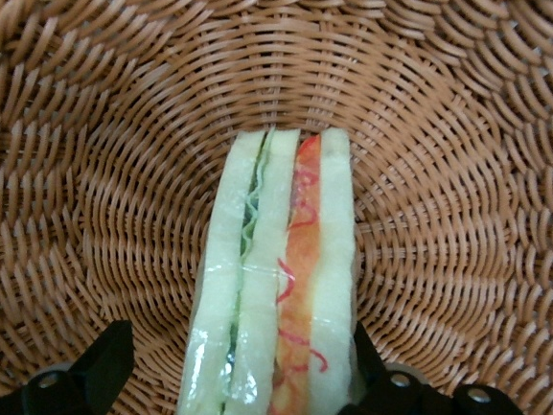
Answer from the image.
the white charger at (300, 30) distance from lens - Not in view.
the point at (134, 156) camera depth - 17.9 centimetres.
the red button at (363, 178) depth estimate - Not in the image.
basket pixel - (103, 165)
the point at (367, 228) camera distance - 17.9 centimetres.
